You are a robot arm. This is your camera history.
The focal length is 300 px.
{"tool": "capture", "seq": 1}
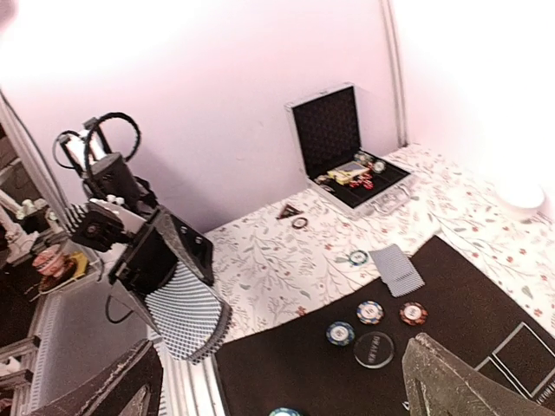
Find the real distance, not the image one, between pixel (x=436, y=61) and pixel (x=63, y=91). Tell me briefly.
Pixel (x=436, y=61) and pixel (x=63, y=91) are 36 inches apart.
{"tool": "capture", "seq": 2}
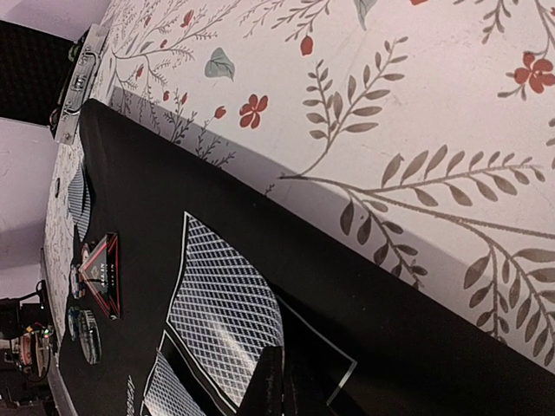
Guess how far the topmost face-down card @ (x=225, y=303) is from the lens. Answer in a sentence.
As far as I can tell, the topmost face-down card @ (x=225, y=303) is 4 inches from the camera.
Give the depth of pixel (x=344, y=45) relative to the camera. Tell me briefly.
Measured from the camera, pixel (x=344, y=45) is 4 inches away.
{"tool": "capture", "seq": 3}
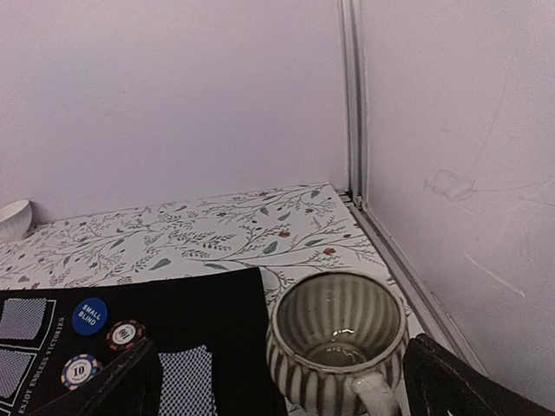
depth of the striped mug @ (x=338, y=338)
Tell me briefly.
The striped mug @ (x=338, y=338) sits 9 inches from the camera.
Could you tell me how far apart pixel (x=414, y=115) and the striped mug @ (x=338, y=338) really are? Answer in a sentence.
A string stretched from pixel (x=414, y=115) to the striped mug @ (x=338, y=338) would measure 11 inches.
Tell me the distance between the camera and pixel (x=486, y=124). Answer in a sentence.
From the viewpoint of this photo, pixel (x=486, y=124) is 8 inches away.
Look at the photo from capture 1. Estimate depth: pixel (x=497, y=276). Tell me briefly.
Pixel (x=497, y=276) appears at a camera distance of 17 inches.
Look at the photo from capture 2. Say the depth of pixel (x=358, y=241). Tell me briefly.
The camera depth at pixel (x=358, y=241) is 3 inches.
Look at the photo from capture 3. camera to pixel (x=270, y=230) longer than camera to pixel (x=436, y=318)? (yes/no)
Yes.
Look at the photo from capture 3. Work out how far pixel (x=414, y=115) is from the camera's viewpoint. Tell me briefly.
From the lens, pixel (x=414, y=115) is about 13 inches away.
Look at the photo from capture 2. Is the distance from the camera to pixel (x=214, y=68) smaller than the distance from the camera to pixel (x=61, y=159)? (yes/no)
Yes.
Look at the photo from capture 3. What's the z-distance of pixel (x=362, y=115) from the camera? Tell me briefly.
The distance from the camera to pixel (x=362, y=115) is 19 inches.
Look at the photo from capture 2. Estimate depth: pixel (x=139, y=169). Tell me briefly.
Pixel (x=139, y=169) appears at a camera distance of 7 inches.
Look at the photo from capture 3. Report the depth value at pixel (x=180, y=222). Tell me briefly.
Pixel (x=180, y=222) lies at roughly 18 inches from the camera.
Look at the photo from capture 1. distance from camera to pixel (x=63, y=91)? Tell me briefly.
The depth of pixel (x=63, y=91) is 21 inches.
